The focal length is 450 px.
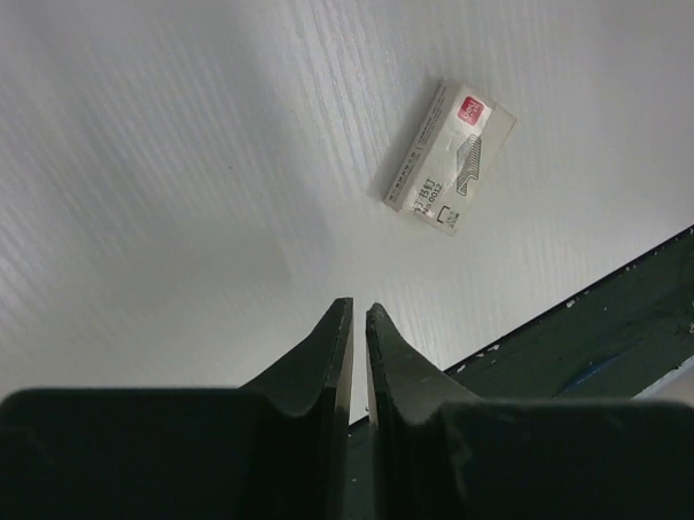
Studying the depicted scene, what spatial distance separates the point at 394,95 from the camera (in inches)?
6.63

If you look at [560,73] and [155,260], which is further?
[560,73]

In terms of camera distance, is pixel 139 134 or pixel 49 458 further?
pixel 139 134

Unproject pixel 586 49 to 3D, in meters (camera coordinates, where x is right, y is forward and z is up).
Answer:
(0.106, 0.194, 0.093)

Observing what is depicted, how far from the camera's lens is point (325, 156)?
167mm

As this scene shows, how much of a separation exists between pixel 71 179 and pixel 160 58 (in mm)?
46

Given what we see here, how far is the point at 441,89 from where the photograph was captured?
0.173 meters

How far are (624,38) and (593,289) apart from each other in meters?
0.135

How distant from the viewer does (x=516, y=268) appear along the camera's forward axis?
23.0 centimetres

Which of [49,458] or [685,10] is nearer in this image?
[49,458]

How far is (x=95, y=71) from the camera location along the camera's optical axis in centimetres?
13.1

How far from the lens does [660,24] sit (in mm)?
205

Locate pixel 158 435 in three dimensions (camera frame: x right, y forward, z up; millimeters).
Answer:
(-13, 32, -13)

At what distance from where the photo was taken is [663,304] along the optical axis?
0.294m

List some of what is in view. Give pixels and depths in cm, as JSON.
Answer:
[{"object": "closed staple box", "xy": [449, 156], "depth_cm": 16.9}, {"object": "black base rail", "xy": [600, 336], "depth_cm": 27.9}]

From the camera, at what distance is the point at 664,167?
24.6 cm

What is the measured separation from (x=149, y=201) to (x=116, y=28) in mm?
52

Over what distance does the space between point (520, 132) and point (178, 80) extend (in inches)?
5.61
